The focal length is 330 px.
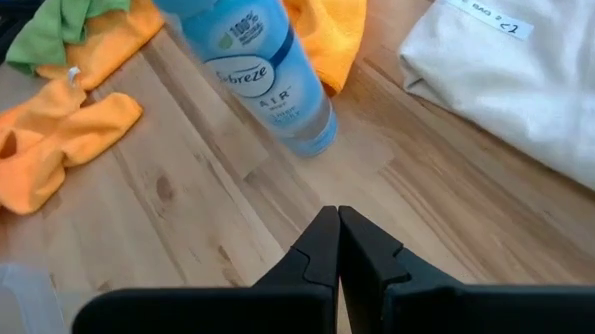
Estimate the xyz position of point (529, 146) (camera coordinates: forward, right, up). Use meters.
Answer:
(0.219, 0.163, 0.014)

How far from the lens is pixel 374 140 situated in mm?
287

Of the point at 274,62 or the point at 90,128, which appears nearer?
the point at 274,62

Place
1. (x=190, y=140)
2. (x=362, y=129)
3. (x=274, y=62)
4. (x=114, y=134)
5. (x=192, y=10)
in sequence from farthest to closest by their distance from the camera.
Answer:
(x=114, y=134), (x=190, y=140), (x=362, y=129), (x=274, y=62), (x=192, y=10)

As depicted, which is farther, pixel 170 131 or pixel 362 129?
pixel 170 131

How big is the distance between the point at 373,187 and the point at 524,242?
115 millimetres

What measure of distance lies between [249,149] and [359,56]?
14.5 centimetres

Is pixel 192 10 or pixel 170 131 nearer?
pixel 192 10

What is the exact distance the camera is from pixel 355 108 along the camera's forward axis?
30.5cm

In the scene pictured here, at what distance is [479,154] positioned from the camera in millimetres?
252

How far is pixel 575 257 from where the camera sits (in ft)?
0.685

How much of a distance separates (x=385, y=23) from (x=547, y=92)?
0.166 meters

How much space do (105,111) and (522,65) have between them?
0.435 m

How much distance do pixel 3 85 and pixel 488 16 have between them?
0.693 meters

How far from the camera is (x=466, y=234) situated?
0.237 m

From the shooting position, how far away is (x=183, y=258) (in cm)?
31.3

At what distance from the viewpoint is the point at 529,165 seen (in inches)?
9.31

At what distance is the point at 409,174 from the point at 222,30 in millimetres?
184

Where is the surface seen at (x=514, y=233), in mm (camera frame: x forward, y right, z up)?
(226, 156, -48)

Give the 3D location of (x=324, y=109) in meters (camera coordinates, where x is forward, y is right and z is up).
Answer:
(0.262, 0.022, 0.047)

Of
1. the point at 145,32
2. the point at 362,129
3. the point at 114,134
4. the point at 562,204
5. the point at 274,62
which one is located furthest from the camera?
the point at 145,32

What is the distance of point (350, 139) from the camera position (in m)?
0.296

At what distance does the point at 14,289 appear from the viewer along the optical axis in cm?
16.4
